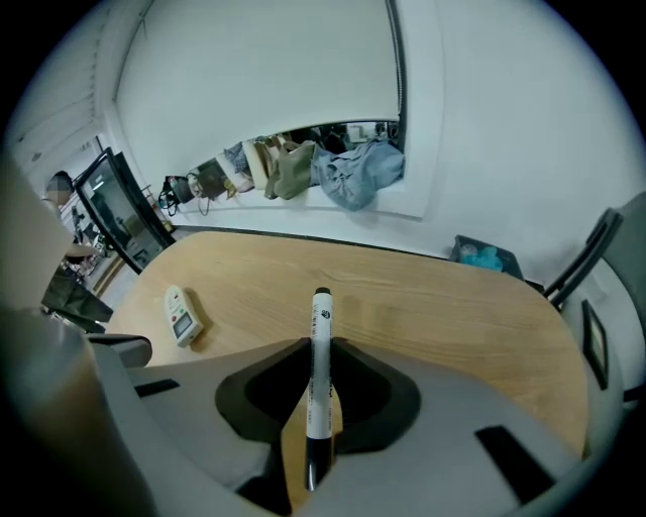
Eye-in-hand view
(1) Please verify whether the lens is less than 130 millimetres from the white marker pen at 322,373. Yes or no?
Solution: yes
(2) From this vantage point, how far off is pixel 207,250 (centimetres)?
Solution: 29.0 centimetres
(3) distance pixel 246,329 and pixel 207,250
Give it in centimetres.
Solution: 23.3 centimetres
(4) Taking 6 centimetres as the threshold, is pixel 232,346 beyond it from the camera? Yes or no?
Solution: yes
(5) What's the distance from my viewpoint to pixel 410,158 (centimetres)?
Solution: 39.9 centimetres
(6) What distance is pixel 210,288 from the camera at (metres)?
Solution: 0.213 metres
